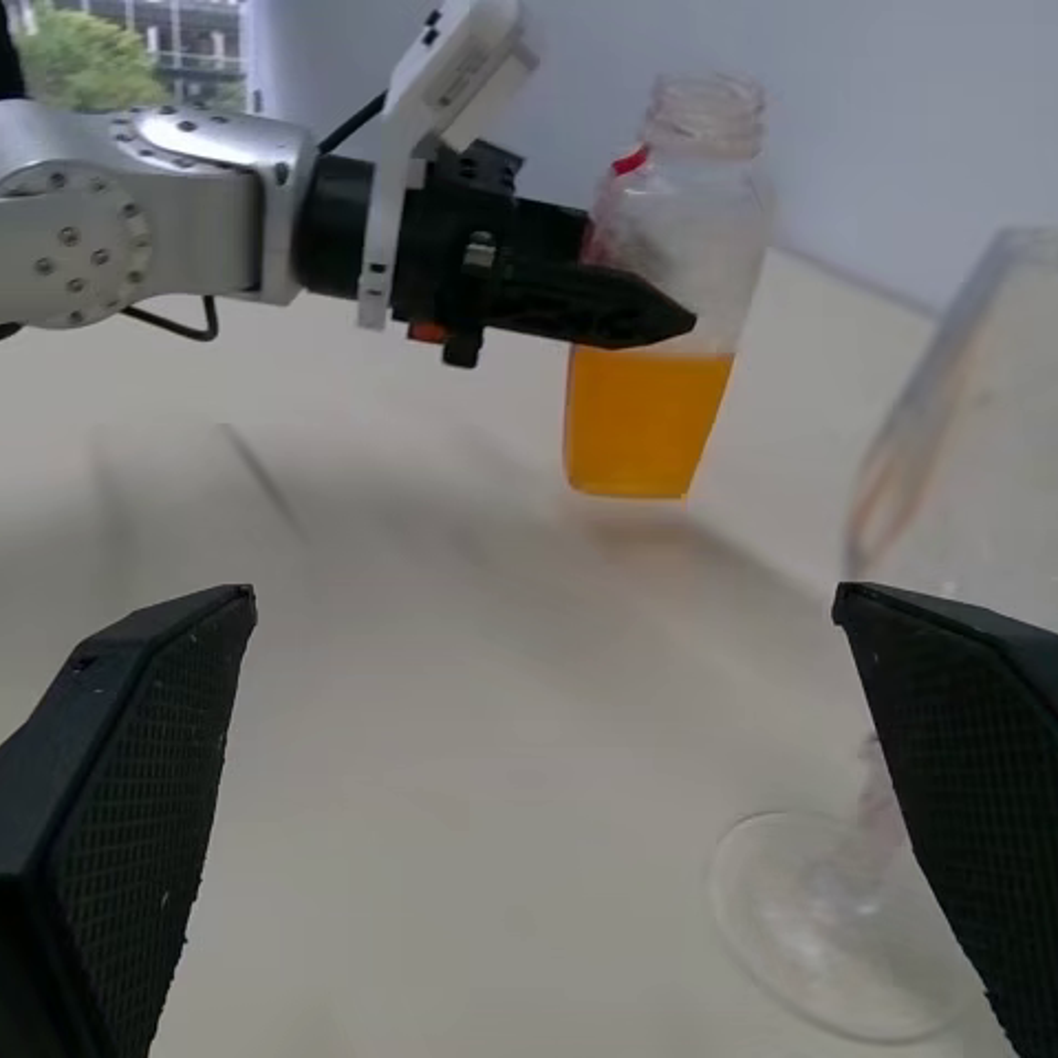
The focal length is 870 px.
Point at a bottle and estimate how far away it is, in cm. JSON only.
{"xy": [682, 203], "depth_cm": 30.7}
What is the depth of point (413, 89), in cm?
28.4
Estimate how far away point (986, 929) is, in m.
0.08
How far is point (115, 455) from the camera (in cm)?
39.2
